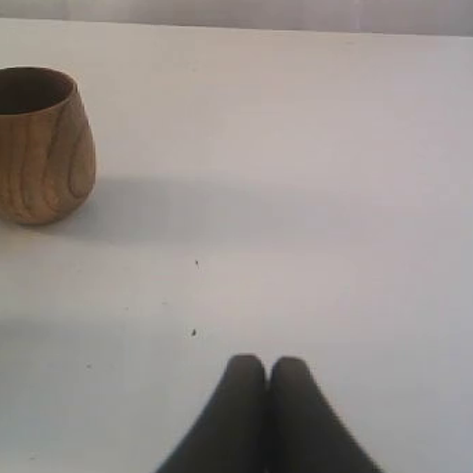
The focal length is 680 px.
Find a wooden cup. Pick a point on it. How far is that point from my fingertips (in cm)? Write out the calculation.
Where the fingertips would meet: pixel (268, 434), depth ≈ 12.0 cm
Wooden cup: pixel (22, 126), depth ≈ 38.0 cm
Ahead = object depth - fingertip depth = 38.0 - 12.0 = 26.0 cm
Right of the fingertips ≈ -13.3 cm
Down from the fingertips ≈ -9.8 cm
Distance = √(ahead² + right² + down²) = √(26.0² + (-13.3)² + (-9.8)²) = 30.8 cm
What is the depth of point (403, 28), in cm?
77.1
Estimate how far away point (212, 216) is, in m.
0.447
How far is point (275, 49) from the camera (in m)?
0.696
